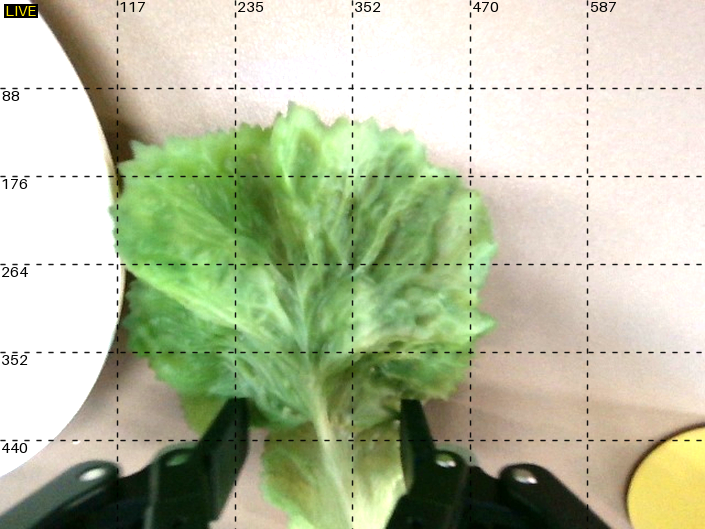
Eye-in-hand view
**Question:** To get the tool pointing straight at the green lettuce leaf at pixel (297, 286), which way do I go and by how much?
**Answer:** 0.6 cm left, then 5.9 cm up

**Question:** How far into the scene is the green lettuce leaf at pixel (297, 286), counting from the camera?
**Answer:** Approximately 11.8 cm

